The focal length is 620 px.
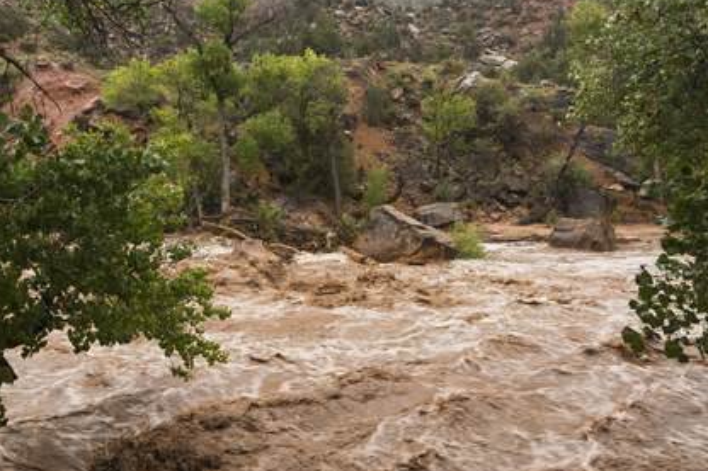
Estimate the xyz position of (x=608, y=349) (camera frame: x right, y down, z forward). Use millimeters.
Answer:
(4158, 1851, 11062)

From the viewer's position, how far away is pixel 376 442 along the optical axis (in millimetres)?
7372

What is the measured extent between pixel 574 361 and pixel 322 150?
73.3 ft

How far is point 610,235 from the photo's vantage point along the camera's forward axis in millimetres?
23228

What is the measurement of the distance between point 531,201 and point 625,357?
23.5 m

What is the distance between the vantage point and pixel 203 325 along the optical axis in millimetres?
11711

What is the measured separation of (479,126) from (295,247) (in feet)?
64.2

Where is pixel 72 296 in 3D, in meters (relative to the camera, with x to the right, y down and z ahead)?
(-2.29, 0.50, 4.87)

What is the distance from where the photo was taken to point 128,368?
9410 mm

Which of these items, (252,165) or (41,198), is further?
(252,165)

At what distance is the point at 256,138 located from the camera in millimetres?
28871

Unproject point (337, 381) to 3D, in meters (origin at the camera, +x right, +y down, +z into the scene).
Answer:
(-0.27, 2.10, 9.23)

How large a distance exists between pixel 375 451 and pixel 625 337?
3.90m

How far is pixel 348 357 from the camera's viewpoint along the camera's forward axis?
1035 centimetres

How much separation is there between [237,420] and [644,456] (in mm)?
4608

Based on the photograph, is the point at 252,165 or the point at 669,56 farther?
the point at 252,165

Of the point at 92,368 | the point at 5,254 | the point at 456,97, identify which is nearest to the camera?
the point at 5,254

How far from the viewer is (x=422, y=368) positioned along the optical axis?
988cm

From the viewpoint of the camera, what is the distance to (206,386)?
881 centimetres

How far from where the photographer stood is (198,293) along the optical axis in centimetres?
592

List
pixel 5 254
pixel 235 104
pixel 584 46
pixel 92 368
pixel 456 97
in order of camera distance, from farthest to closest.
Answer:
pixel 456 97, pixel 235 104, pixel 584 46, pixel 92 368, pixel 5 254

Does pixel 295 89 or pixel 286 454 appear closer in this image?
pixel 286 454

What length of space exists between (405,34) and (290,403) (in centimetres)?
5002
